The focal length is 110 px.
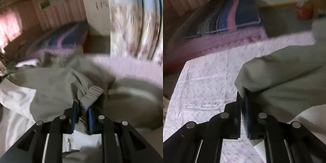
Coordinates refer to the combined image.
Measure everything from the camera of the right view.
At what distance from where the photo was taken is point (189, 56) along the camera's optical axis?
4.124ft

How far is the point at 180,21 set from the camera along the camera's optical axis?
1727 mm

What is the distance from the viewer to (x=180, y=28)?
1.370 meters

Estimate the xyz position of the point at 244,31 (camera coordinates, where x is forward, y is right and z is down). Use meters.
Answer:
(0.980, 0.007, -0.490)

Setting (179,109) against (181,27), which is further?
(181,27)

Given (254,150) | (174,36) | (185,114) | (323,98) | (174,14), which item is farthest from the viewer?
(174,14)

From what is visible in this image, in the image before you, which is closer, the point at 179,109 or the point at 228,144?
the point at 228,144

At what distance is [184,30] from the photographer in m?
1.195

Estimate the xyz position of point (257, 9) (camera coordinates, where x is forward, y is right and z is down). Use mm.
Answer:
(933, 136, -725)

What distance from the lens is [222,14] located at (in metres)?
1.081

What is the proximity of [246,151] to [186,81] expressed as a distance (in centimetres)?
26.0

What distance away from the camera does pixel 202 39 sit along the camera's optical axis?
105.1 centimetres

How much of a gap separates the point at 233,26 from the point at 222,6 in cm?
71.1

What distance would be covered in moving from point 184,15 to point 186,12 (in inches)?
16.87

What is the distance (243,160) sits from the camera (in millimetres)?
150

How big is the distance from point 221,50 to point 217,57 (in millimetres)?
939

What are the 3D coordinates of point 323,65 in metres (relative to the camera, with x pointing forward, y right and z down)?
(0.155, 0.142, -0.023)

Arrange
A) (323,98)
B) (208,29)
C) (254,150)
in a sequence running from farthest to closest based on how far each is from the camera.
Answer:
(208,29)
(254,150)
(323,98)

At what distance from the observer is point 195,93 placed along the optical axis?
26.5 cm

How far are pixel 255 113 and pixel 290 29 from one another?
66.26 inches

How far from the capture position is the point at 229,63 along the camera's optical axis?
28.6 cm

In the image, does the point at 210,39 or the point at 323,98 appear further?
the point at 210,39

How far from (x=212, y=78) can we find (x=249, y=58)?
107 mm
